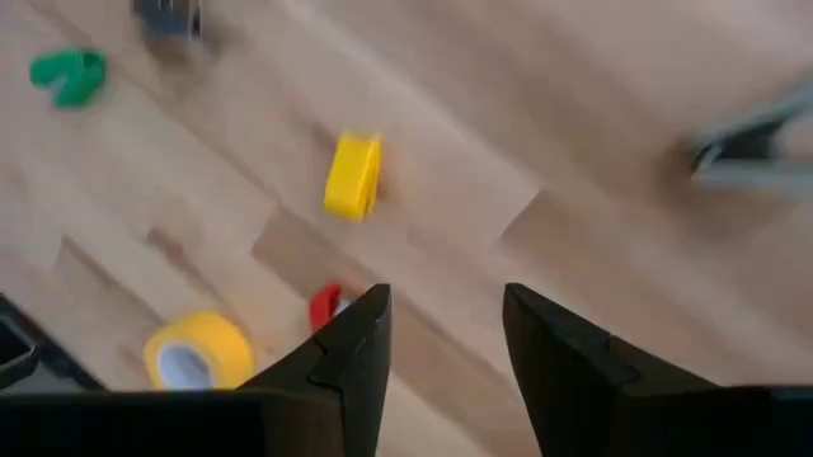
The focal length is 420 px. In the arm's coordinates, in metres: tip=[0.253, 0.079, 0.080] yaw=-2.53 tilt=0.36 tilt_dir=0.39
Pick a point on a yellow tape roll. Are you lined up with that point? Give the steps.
Yellow tape roll: pixel (198, 356)
Spot straight below the gripper: (506, 217)
Offset right in the image ≈ -0.174 m
Offset up in the image ≈ -0.097 m
Image right, in the arm's axes = (cos(yaw), sin(yaw)) = (cos(-2.53), sin(-2.53)) = (-0.819, -0.574)
Image up, in the arm's axes = (-sin(yaw), cos(yaw)) = (0.574, -0.819)
Move = offset right × image right + offset up × image up = -0.174 × (-0.819, -0.574) + (-0.097) × (0.574, -0.819) = (0.087, 0.179) m
Target = tip + move = (0.253, 0.079) + (0.087, 0.179) = (0.340, 0.258) m
Distance to move = √(0.087² + 0.179²) = 0.199 m
Lined up (within 0.02 m)? 0.199 ≥ 0.02, so no
